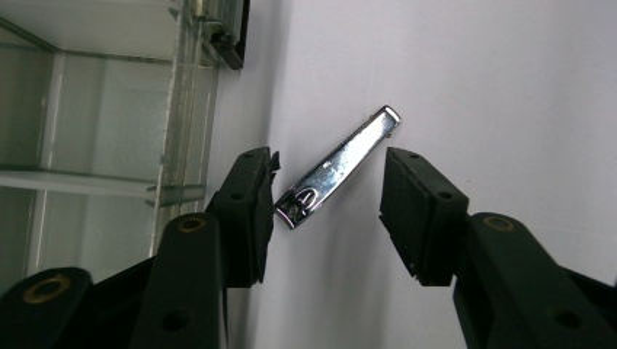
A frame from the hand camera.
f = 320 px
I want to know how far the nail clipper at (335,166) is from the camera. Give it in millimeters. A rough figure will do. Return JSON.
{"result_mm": 112}

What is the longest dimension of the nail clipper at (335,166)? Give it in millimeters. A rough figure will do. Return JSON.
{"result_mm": 57}

